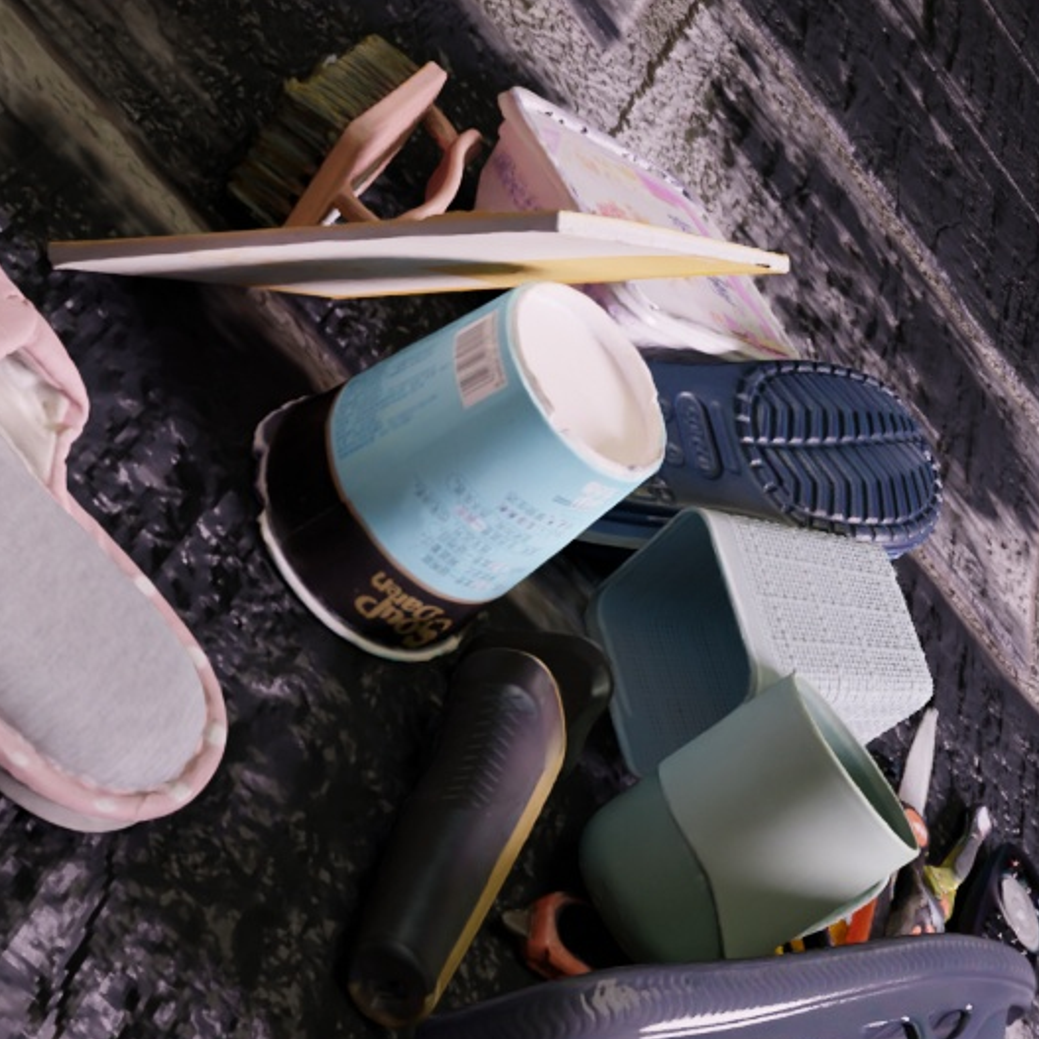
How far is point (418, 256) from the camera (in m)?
0.610
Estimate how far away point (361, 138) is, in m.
0.702
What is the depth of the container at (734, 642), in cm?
76.2
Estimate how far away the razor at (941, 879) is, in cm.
92.8
